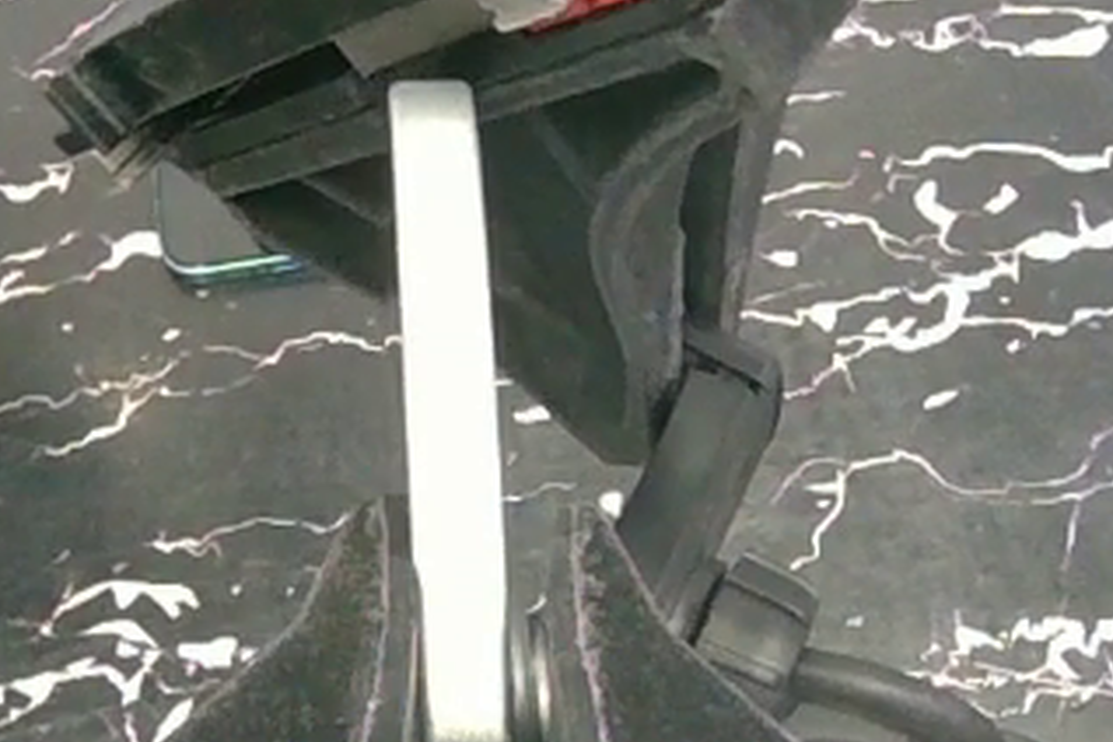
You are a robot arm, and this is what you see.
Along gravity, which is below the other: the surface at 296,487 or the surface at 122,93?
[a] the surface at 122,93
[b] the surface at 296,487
[b] the surface at 296,487

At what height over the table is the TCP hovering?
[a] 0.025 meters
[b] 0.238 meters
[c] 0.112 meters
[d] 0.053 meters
[b] 0.238 meters

